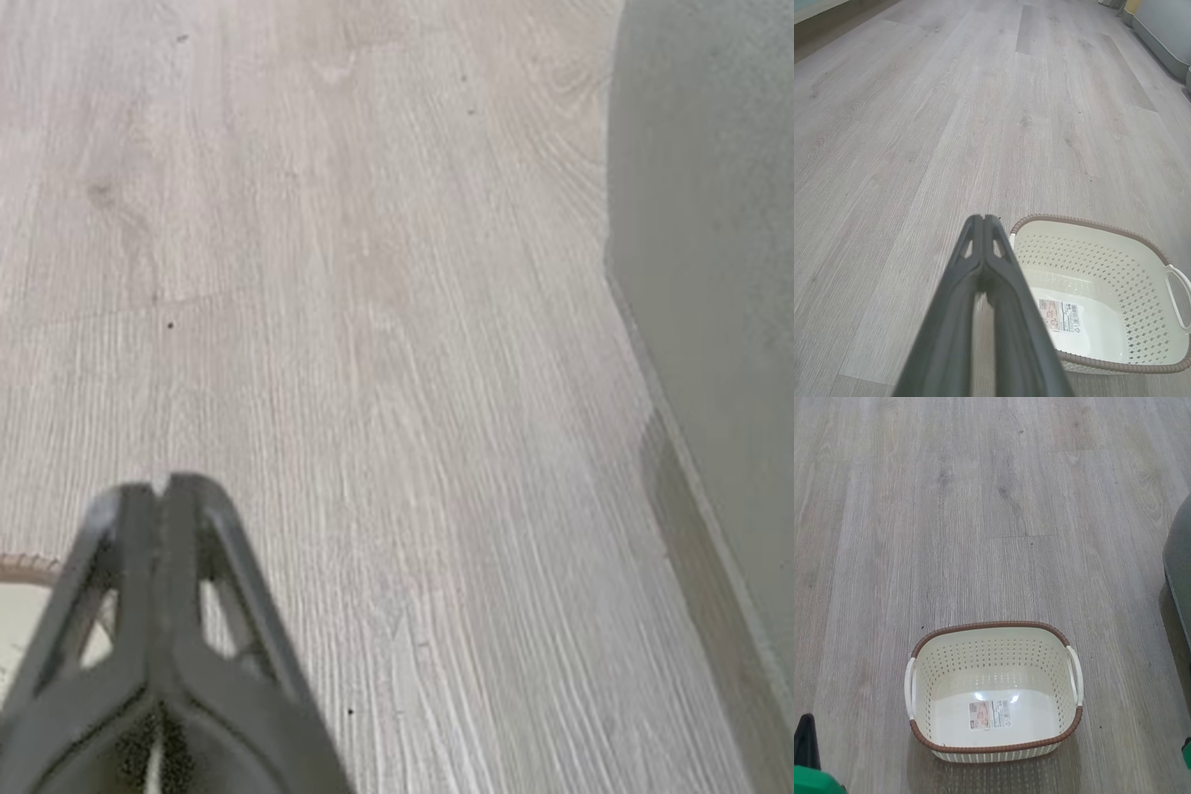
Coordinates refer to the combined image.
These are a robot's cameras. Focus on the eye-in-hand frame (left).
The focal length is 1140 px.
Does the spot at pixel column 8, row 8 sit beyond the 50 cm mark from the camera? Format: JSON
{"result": true}

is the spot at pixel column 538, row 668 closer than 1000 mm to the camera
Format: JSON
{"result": true}

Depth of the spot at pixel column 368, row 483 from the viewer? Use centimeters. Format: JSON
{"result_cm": 71.3}

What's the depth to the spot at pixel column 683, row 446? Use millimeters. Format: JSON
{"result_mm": 533}

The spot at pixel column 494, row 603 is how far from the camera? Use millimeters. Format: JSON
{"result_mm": 650}

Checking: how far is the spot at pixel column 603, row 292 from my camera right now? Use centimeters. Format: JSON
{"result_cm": 80.5}

